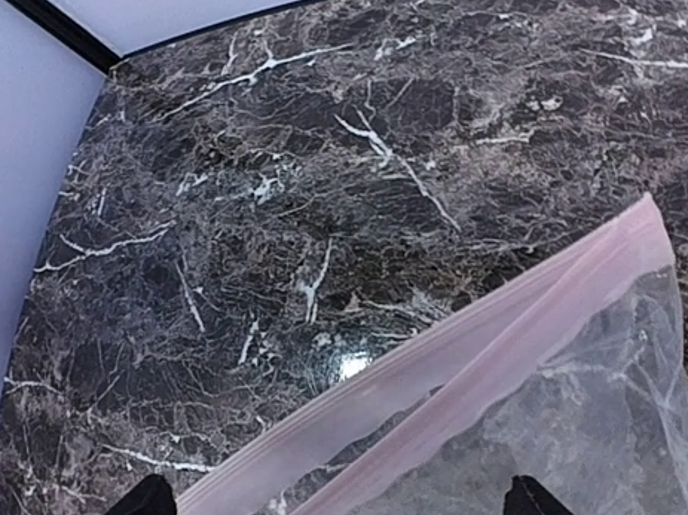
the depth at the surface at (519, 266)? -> around 33.6 centimetres
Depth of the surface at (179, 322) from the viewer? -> around 46.1 centimetres
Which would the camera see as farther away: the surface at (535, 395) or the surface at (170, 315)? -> the surface at (170, 315)
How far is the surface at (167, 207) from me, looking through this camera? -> around 52.6 centimetres
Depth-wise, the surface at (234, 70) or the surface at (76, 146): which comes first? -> the surface at (234, 70)
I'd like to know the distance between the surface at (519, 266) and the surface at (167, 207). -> around 37.0 centimetres
